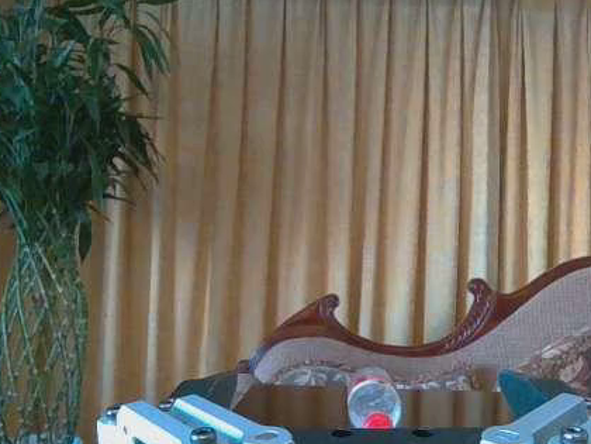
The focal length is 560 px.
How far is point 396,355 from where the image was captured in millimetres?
2019

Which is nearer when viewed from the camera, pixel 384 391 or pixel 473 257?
pixel 384 391

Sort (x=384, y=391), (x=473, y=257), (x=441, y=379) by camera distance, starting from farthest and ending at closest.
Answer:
(x=473, y=257) > (x=441, y=379) > (x=384, y=391)

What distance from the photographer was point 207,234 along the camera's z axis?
2684 mm

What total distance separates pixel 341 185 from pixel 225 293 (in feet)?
2.472

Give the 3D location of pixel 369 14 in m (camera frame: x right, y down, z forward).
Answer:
(0.360, -0.998, 2.707)

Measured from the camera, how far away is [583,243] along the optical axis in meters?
2.564

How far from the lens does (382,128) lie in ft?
8.719

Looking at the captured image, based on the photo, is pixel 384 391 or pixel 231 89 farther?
pixel 231 89

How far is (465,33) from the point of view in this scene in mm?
2649

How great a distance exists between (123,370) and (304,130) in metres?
1.418

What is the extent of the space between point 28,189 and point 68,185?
0.411ft

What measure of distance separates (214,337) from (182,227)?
0.545 metres

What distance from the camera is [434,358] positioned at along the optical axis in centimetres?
199.6

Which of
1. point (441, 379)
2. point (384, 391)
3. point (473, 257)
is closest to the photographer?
point (384, 391)

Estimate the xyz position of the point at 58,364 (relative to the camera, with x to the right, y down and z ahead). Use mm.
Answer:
(-865, 523, 2073)

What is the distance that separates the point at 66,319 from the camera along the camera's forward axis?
6.607 feet

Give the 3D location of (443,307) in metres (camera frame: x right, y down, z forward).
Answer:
(0.700, 0.405, 2.550)

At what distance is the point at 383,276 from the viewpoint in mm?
2609

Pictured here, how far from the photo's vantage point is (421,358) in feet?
6.576

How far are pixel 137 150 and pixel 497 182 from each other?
162.5 cm

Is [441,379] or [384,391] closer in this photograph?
[384,391]

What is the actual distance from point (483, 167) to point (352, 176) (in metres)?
0.621
